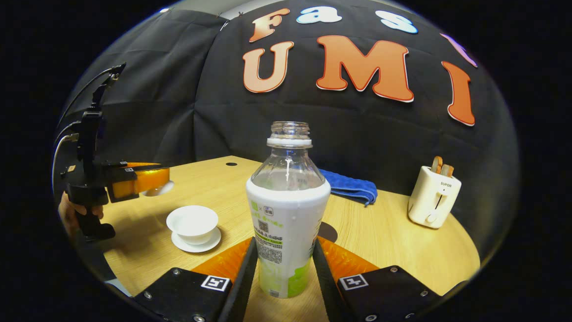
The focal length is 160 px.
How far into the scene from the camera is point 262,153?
0.675 metres

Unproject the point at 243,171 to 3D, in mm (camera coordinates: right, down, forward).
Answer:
(-160, 42, 573)

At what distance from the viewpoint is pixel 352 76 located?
390 millimetres

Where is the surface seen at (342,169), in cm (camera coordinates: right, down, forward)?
(19.5, 3.0, 51.8)

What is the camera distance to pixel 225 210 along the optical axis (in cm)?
31.7

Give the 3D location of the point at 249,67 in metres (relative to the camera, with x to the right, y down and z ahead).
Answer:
(-0.154, -0.469, 0.564)

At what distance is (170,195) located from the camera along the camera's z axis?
0.343 m

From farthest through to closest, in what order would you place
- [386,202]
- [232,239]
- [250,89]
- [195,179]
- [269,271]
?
[250,89], [195,179], [386,202], [232,239], [269,271]

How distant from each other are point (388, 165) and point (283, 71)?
0.522 meters

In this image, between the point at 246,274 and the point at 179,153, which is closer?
the point at 246,274

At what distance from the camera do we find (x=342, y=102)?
442 millimetres

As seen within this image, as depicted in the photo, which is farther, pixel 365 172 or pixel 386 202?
pixel 365 172

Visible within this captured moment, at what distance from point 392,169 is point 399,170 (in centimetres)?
2.7

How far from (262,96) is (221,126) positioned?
267 millimetres

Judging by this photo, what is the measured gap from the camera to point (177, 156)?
76.8cm

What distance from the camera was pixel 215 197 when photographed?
367 millimetres

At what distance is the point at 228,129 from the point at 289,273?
0.723 meters

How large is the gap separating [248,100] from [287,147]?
621 mm

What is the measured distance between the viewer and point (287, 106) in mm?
545

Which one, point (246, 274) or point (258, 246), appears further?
point (258, 246)

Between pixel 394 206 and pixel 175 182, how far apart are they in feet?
2.290

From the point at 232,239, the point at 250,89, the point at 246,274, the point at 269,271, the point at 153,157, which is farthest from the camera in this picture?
the point at 153,157

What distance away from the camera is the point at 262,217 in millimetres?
88
